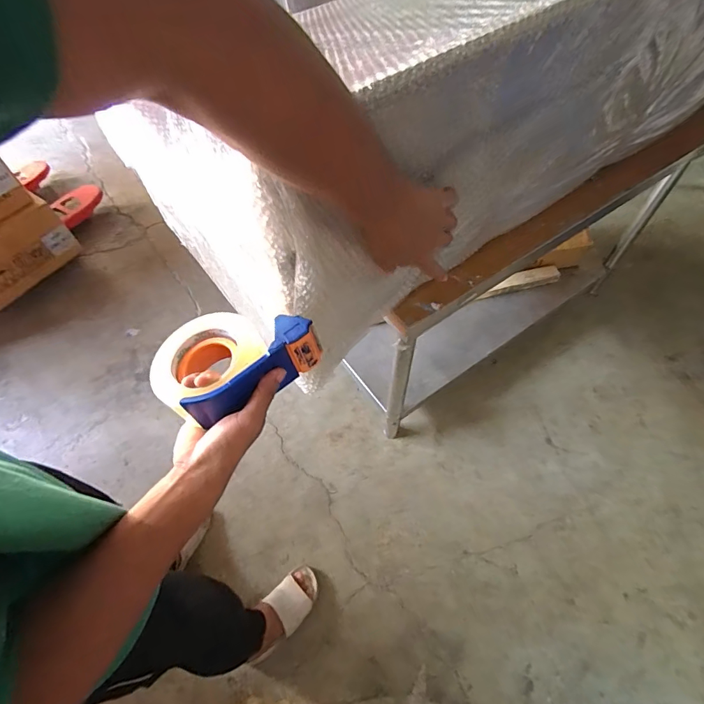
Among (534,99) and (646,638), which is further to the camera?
(646,638)

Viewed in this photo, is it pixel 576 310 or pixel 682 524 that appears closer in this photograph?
pixel 682 524

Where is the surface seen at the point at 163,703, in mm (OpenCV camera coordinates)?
(-448, 839, 993)

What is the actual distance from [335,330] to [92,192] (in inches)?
77.85

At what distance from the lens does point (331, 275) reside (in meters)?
0.466

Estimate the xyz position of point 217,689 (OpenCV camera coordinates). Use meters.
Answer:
(-0.330, 0.835, 1.027)

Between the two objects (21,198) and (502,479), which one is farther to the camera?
(21,198)

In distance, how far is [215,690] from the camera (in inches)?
40.43

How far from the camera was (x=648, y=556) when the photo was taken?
1170 mm

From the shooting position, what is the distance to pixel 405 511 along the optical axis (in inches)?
49.19

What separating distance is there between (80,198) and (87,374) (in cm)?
90.8

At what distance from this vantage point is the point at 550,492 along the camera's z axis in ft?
4.192

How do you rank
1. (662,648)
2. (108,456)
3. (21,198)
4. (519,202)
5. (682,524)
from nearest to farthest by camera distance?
(519,202) < (662,648) < (682,524) < (108,456) < (21,198)

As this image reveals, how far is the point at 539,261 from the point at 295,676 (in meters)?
1.496

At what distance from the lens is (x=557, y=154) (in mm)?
655

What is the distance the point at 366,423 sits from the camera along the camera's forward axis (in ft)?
4.639

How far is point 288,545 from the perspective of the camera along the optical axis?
3.947ft

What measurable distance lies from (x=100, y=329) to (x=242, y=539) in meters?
1.017

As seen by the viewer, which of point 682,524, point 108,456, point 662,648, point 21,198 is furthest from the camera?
point 21,198

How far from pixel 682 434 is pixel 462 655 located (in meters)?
0.969

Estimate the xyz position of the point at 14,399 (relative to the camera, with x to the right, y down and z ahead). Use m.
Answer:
(-1.184, 0.169, 1.483)

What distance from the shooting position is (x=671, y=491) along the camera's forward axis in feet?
4.099

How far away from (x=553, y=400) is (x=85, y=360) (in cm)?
171.6
